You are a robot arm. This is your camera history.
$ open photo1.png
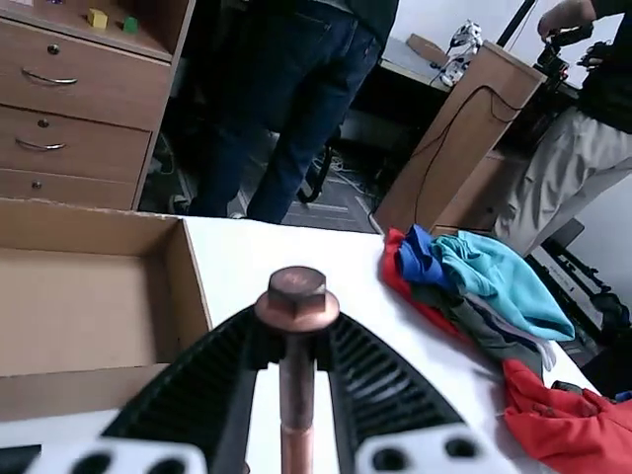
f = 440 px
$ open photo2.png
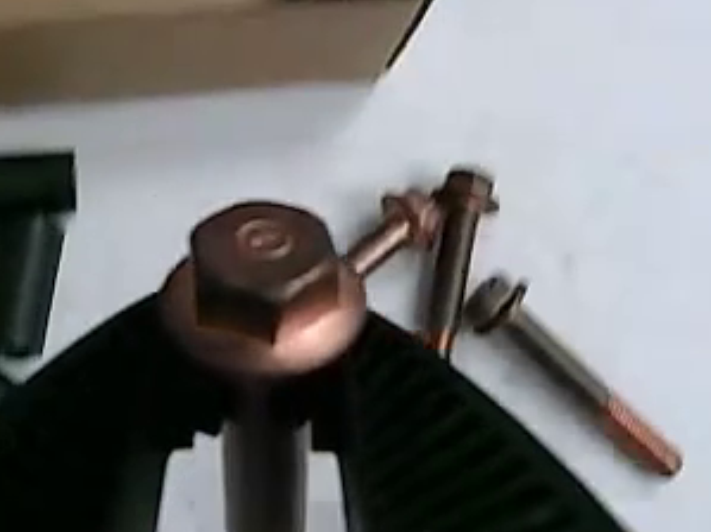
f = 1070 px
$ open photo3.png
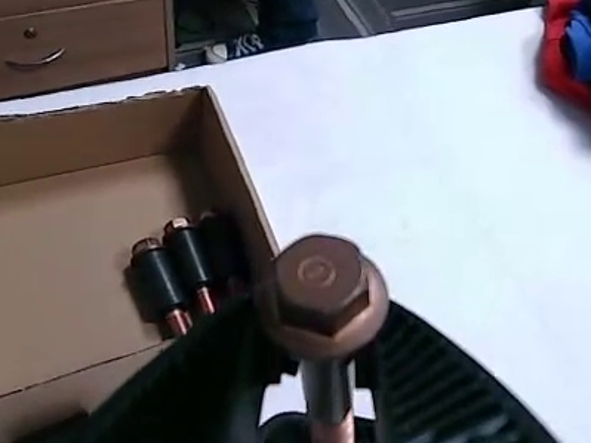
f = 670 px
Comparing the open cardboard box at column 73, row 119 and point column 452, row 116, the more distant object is point column 452, row 116.
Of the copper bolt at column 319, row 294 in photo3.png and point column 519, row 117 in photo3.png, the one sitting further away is point column 519, row 117 in photo3.png.
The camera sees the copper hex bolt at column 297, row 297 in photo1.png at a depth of 11.6 cm.
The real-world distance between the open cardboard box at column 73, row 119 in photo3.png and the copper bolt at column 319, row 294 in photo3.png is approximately 30.9 cm.
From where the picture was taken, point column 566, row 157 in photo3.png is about 46.2 cm away.
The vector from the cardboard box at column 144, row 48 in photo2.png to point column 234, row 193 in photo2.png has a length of 5.2 cm.
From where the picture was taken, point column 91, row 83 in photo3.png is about 140.5 cm away.
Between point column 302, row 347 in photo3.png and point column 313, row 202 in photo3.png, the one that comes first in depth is point column 302, row 347 in photo3.png.
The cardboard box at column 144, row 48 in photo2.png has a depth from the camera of 28.2 cm.
